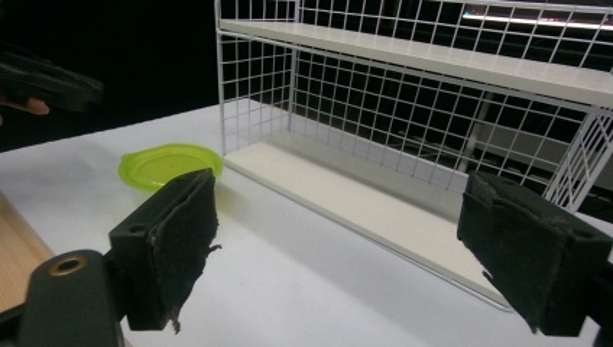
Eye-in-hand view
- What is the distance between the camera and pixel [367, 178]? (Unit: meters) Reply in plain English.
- From the look of it, pixel [367, 178] is 0.451 meters from the camera.
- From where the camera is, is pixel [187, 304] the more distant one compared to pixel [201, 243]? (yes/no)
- Yes.
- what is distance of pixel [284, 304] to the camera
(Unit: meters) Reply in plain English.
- The camera is separated from pixel [284, 304] by 0.273 meters.
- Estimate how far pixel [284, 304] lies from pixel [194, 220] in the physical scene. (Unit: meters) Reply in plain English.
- The vector from pixel [194, 220] to pixel [284, 304] has a length of 0.220 meters.
